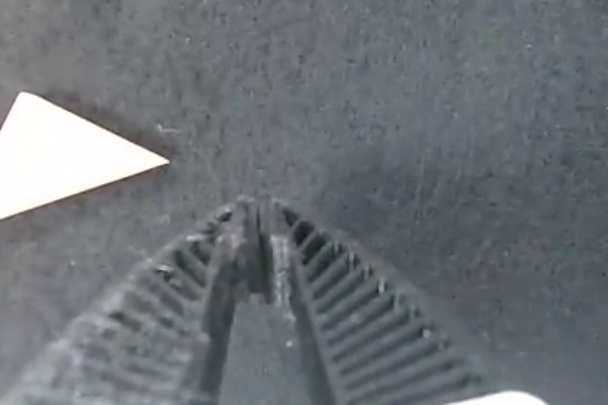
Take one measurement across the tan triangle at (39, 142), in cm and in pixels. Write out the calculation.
True size ~ 2.5 cm
Edges: (22, 91), (58, 199)
Apparent size = sqrt((58 - 22)**2 + (199 - 91)**2) = 114 px
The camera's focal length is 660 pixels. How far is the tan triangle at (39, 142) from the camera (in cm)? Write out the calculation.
Distance = focal length * true size / apparent size = 660 * 2.5 / 114 = 14.5 cm
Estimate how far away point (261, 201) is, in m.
0.158
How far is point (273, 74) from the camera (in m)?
0.161
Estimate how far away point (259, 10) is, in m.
0.162
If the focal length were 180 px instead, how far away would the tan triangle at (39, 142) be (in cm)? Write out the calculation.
Distance = focal length * true size / apparent size = 180 * 2.5 / 114 = 3.9 cm
